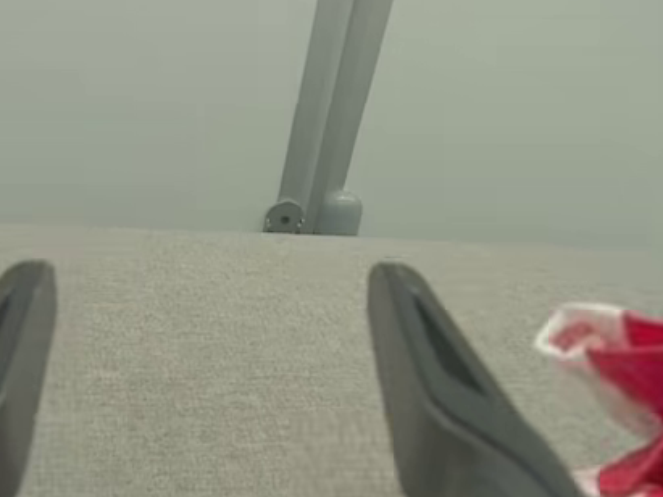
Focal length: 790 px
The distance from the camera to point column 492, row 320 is 37 centimeters.
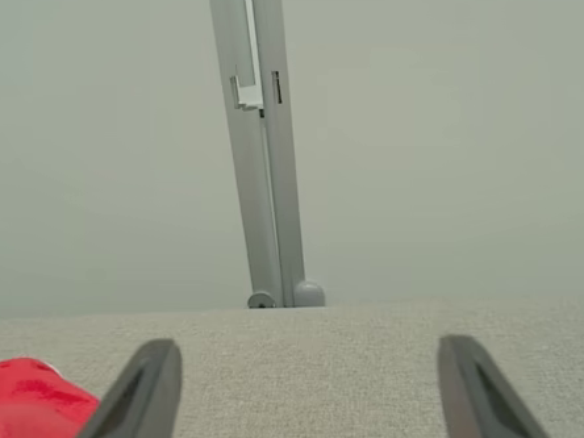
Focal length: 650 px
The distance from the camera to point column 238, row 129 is 76 centimeters.
